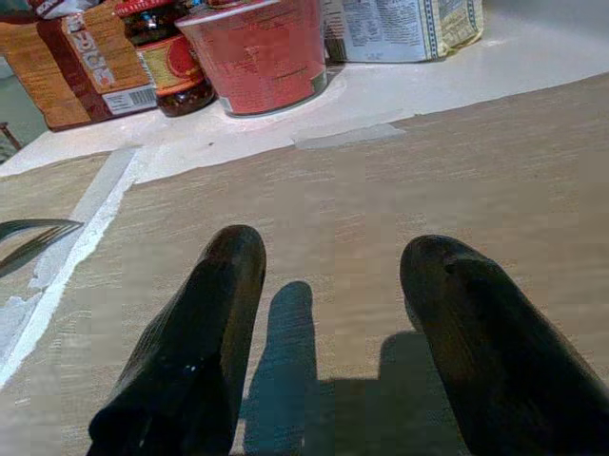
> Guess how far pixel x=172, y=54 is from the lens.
Close to 35.3cm.
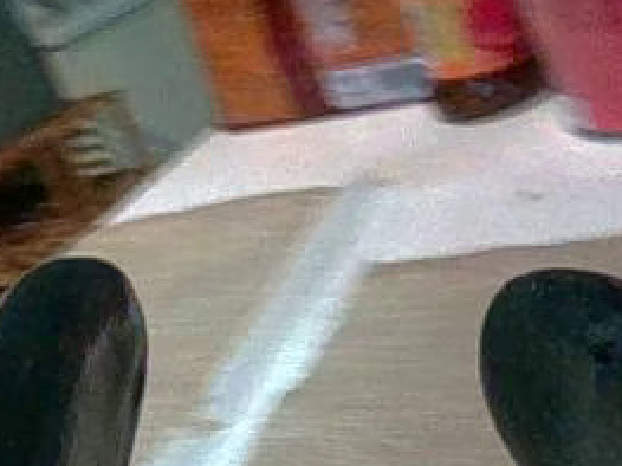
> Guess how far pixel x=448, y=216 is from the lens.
Close to 37.3cm.
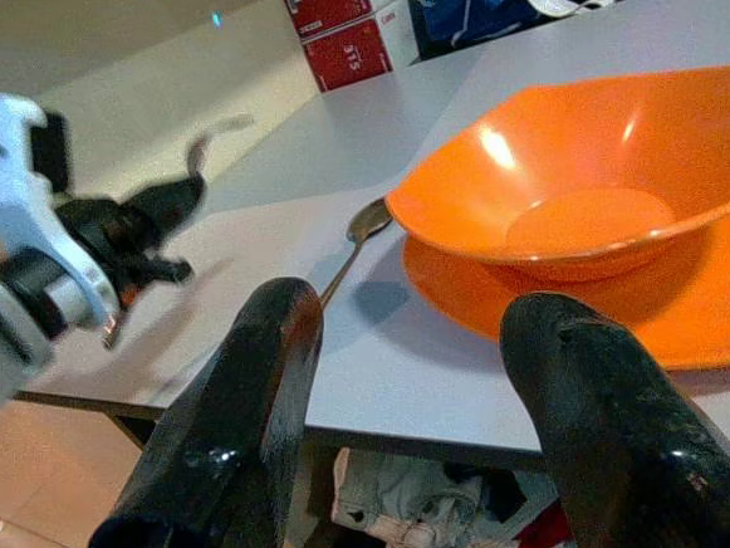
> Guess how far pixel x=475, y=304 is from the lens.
Close to 26.1cm.
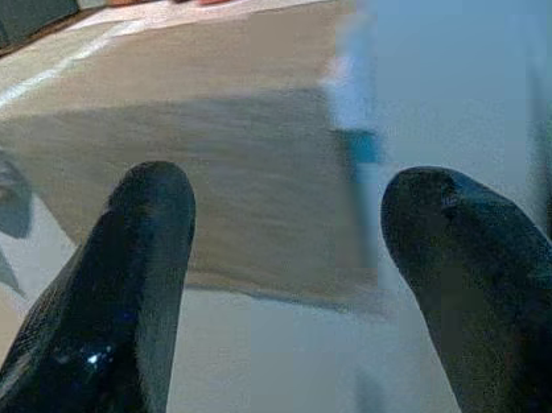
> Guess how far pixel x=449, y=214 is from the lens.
Close to 8.2cm.
